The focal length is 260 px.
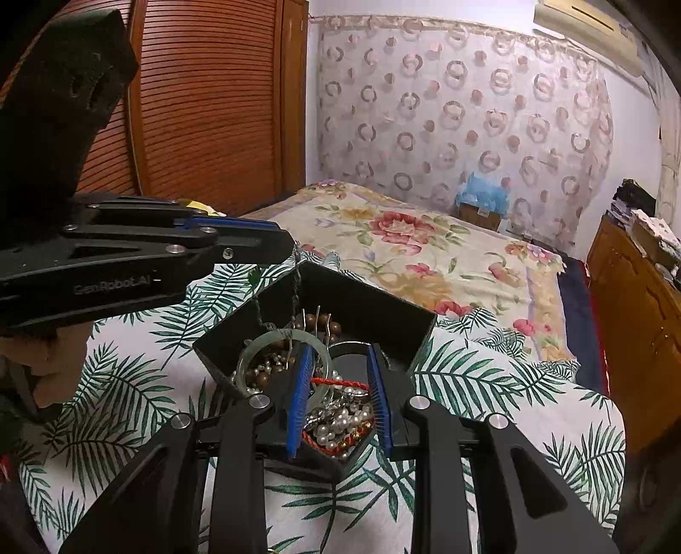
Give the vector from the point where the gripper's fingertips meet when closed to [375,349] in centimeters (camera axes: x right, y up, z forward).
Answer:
(1.6, 0.9, -1.3)

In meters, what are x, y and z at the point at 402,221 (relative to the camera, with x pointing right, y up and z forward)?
(0.280, 0.290, 1.109)

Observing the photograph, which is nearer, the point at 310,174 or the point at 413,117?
the point at 413,117

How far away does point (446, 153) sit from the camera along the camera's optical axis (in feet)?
5.232

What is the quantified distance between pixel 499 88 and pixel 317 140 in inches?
60.79

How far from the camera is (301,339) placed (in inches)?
7.61

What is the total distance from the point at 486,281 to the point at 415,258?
26.3cm

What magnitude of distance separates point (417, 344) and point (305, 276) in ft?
0.375

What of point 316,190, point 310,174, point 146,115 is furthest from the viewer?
point 310,174

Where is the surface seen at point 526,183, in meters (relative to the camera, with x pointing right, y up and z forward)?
(1.309, 0.725, 1.382)

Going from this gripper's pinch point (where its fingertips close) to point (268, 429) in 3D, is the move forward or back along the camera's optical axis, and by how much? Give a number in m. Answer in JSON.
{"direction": "back", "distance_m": 0.060}

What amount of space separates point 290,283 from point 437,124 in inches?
73.46

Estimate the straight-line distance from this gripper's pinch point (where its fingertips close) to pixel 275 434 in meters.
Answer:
0.065

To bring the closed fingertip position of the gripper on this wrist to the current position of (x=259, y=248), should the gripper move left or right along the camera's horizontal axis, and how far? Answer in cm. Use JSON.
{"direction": "left", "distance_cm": 3.9}

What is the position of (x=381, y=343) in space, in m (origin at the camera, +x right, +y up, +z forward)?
(0.037, -0.048, 0.219)

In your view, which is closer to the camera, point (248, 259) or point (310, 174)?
point (248, 259)

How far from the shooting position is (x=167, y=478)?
4.1 centimetres

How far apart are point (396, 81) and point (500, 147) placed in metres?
0.873

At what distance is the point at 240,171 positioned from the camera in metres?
1.013

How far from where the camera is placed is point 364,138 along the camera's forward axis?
1.816m

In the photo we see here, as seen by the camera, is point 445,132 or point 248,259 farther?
point 445,132

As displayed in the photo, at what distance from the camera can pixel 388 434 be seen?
71 millimetres

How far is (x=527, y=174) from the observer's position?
4.417ft

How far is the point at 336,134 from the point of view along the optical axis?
6.225 ft

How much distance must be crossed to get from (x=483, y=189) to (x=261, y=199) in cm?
145.8

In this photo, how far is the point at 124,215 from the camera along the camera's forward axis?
0.323ft

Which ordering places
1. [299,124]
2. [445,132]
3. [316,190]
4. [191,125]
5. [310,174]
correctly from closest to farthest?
[191,125], [316,190], [445,132], [299,124], [310,174]
